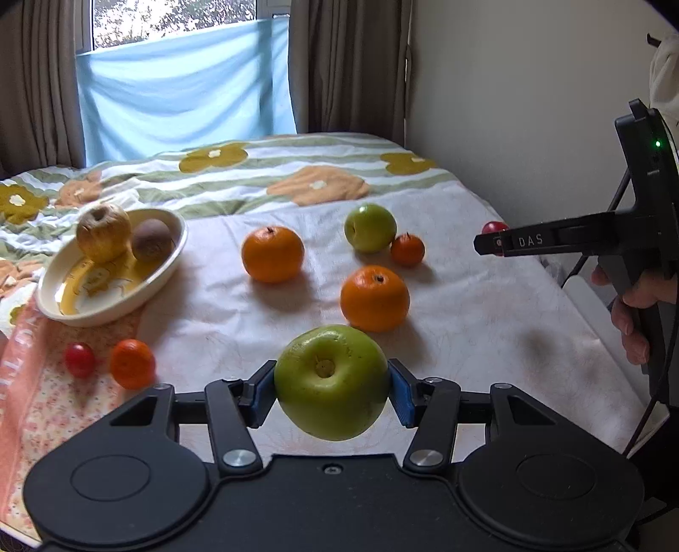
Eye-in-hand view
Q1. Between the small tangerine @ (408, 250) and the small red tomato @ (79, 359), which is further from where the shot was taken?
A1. small tangerine

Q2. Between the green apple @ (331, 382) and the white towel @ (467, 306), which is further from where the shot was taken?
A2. white towel

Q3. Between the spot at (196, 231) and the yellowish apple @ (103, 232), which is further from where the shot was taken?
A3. spot at (196, 231)

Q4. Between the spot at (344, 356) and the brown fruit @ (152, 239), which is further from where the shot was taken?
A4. brown fruit @ (152, 239)

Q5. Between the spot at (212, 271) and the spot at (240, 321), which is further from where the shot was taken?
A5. spot at (212, 271)

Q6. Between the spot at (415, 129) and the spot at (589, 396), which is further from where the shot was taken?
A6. spot at (415, 129)

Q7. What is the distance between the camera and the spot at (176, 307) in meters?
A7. 0.274

